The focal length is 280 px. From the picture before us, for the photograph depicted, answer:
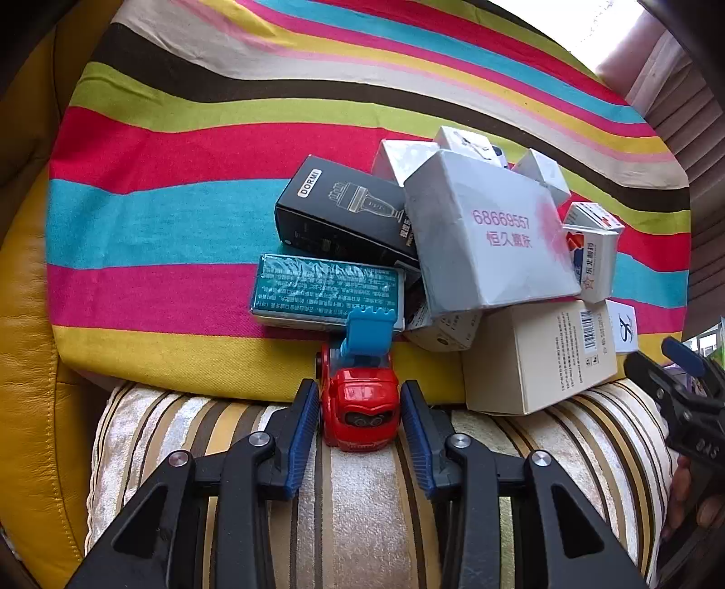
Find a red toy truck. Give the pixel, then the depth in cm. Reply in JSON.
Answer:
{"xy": [363, 422], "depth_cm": 10.5}

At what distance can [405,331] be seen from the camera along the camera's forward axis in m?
0.141

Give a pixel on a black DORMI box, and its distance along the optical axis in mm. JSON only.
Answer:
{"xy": [345, 213], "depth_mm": 121}

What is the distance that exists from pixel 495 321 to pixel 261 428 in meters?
0.117

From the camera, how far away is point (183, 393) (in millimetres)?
130

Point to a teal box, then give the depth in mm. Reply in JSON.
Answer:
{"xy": [324, 290], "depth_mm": 122}

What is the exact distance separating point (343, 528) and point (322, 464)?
0.029 m

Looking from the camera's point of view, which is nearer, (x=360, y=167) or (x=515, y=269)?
(x=515, y=269)

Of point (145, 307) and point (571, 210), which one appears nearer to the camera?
point (145, 307)

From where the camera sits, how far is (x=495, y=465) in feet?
0.211

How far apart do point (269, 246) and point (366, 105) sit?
0.548 ft

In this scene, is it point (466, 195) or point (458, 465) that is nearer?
point (458, 465)

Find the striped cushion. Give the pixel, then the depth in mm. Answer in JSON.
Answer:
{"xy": [363, 499], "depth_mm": 88}

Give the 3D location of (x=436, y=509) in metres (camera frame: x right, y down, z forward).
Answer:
(0.030, 0.075, 0.085)

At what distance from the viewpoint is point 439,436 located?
82 mm

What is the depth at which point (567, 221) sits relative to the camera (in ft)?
0.588

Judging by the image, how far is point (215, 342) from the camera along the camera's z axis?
135mm

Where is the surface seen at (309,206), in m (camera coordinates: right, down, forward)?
(-0.022, -0.049, 0.119)

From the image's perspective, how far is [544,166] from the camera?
0.520 feet

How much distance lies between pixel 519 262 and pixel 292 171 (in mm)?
151

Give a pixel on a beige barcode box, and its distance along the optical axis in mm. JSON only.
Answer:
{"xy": [539, 358], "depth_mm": 106}

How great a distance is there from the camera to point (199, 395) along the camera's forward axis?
0.433ft
